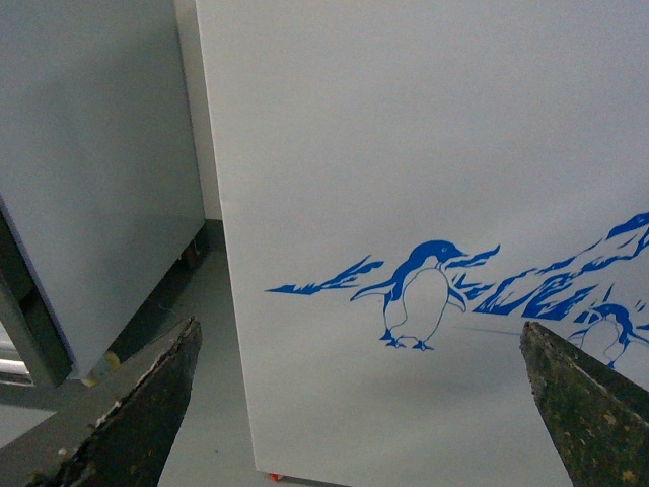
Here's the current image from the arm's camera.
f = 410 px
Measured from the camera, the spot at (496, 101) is 28.0 cm away.
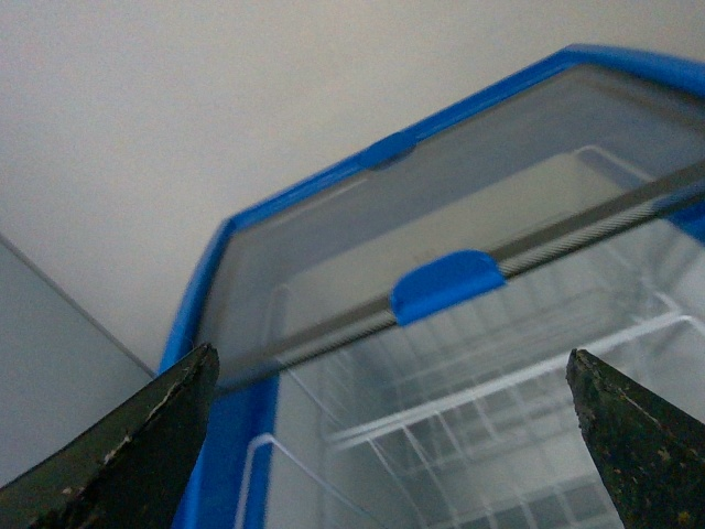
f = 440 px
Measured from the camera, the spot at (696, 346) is 40.0 cm away.
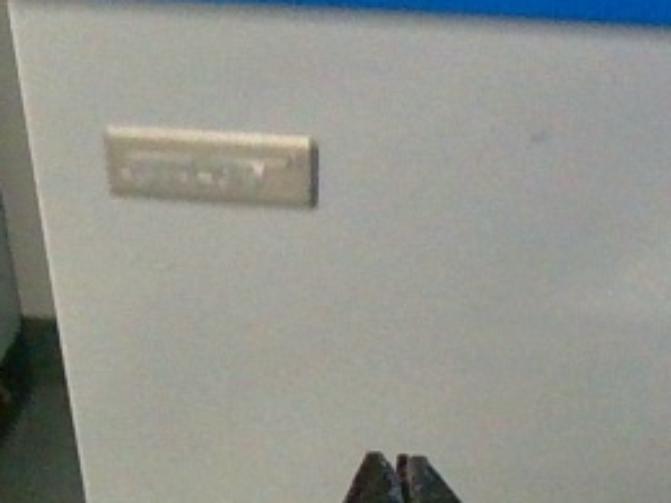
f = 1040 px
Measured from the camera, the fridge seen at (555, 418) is 38.1 cm away.
